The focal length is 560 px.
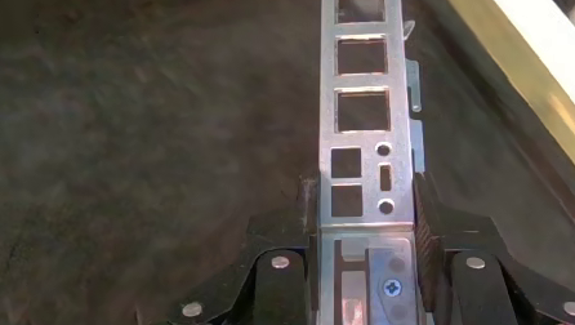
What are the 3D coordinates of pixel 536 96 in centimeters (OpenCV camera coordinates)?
(15.4, -4.1, 33.7)

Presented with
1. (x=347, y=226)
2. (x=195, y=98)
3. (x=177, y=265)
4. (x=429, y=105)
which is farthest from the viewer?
(x=429, y=105)

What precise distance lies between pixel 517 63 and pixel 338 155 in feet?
0.730

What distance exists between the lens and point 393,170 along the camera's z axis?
0.538ft

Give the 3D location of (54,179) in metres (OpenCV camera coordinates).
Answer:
(-0.081, 0.006, 0.205)

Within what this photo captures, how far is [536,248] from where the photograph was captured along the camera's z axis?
0.897ft

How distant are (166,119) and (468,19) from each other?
8.28 inches

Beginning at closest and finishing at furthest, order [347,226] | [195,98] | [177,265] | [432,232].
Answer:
1. [432,232]
2. [347,226]
3. [177,265]
4. [195,98]

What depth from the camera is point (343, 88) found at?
181 mm

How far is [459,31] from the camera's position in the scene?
0.339 m

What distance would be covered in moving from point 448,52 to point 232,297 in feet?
0.839

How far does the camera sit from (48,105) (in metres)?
0.220

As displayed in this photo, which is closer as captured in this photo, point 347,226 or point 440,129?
point 347,226

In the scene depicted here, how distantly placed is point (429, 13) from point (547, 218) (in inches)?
5.53

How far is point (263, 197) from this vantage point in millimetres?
231

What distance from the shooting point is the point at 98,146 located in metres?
0.218

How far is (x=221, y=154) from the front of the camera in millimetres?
235

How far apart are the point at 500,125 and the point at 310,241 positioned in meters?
0.217

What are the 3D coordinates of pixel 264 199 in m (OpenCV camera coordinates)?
(-0.009, 0.015, 0.231)

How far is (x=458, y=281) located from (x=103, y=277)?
0.126 meters

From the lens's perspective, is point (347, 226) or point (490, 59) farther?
point (490, 59)

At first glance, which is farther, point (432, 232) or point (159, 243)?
point (159, 243)

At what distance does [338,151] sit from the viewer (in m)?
0.173
